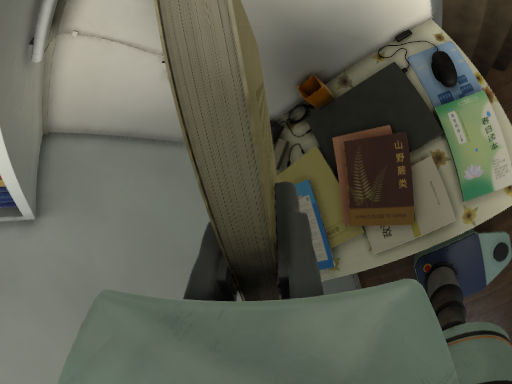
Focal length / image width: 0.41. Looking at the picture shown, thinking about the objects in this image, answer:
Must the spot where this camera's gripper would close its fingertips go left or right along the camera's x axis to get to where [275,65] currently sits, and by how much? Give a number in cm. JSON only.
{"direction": "right", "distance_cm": 4.8}

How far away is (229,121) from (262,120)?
0.035 meters

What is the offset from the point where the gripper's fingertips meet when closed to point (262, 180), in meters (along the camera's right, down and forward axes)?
(-0.002, 0.005, -0.085)

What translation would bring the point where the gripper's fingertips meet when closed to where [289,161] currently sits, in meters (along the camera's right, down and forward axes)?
(0.112, -0.097, 0.586)

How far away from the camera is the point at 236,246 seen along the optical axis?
0.205 ft

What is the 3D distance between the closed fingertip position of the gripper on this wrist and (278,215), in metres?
0.050

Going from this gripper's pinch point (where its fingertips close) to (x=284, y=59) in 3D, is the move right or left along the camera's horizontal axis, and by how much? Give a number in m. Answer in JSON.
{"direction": "right", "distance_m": 0.071}

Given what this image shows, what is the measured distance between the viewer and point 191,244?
55.7cm

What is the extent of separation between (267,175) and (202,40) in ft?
0.145

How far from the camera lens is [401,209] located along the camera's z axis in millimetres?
447

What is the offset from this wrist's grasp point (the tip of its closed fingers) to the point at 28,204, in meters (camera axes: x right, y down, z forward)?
(-0.420, 0.031, 0.091)

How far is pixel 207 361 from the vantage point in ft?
0.095

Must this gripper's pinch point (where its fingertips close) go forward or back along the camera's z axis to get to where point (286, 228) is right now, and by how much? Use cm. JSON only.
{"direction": "back", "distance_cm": 5.5}

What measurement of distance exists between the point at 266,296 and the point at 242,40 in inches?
3.35

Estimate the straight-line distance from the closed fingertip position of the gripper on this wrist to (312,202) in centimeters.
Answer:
52.7

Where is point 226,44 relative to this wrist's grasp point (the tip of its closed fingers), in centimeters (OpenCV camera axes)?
(-1.0, -2.1, -10.0)

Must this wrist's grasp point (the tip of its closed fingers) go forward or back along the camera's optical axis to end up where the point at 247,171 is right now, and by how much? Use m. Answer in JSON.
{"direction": "back", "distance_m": 0.085}

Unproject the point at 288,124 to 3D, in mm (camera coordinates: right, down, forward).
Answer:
(116, -241, 724)

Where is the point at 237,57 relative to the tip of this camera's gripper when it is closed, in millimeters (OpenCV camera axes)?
(-7, -19, -98)

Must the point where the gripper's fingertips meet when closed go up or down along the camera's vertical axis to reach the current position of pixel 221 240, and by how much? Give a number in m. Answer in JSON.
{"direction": "down", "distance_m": 0.023}
